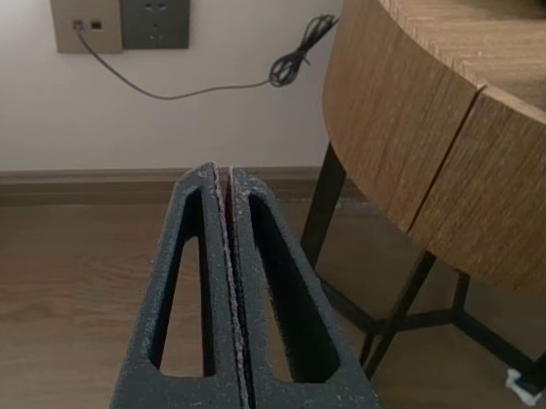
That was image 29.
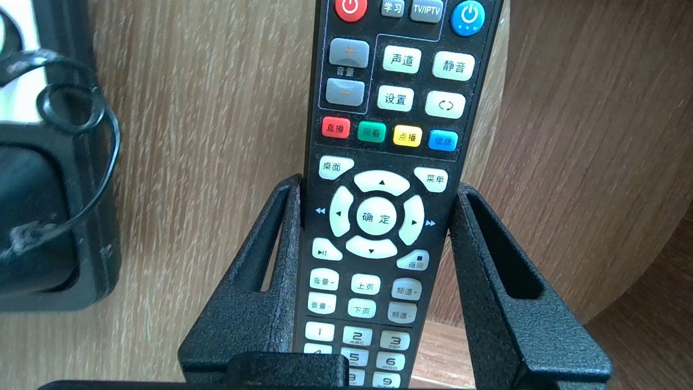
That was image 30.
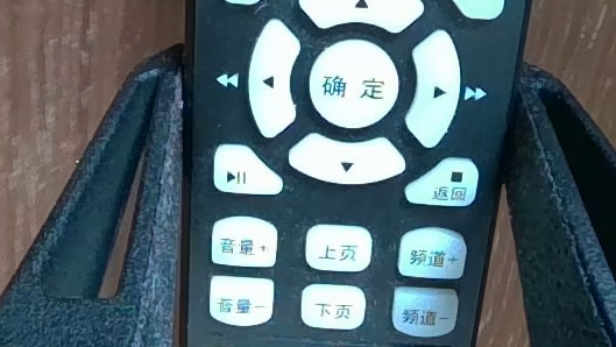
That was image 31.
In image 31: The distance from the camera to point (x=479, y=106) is 10.6 cm.
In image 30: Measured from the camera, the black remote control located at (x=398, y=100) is 9.8 cm away.
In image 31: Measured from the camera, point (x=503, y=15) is 10.1 cm away.
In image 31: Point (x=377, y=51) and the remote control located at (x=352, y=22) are 0.5 cm apart.
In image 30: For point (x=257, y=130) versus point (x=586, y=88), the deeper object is point (x=586, y=88).
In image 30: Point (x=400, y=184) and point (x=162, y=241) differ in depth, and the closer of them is point (x=400, y=184).
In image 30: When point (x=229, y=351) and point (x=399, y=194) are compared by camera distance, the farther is point (x=399, y=194).
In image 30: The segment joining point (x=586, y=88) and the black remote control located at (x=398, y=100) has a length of 19.3 cm.
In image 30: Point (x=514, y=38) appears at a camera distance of 21.7 cm.
